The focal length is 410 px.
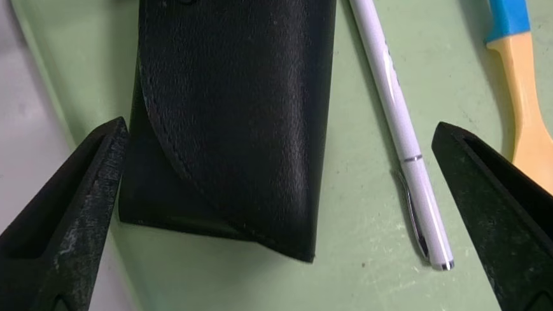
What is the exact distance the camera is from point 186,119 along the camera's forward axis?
13.4 centimetres

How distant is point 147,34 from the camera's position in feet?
0.443

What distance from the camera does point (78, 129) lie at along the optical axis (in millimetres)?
159

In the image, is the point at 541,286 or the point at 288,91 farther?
the point at 288,91

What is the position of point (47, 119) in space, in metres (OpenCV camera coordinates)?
(-0.094, -0.015, 0.161)

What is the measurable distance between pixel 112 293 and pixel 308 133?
0.333 feet

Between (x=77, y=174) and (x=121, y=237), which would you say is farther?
(x=121, y=237)

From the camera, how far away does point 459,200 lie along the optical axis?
0.110 m

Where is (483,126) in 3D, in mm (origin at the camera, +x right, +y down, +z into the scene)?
(92, -13, 190)

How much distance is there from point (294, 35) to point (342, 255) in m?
0.093

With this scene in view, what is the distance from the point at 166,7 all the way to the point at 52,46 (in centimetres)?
6.1

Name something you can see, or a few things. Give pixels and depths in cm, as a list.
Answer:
- black case (235,79): 13.4 cm
- white pen (394,105): 17.9 cm

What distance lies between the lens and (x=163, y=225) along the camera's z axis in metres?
0.154

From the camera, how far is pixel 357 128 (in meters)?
0.180

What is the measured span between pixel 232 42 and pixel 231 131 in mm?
29

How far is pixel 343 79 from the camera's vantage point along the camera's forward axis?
7.10 inches

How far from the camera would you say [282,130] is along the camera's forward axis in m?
0.135
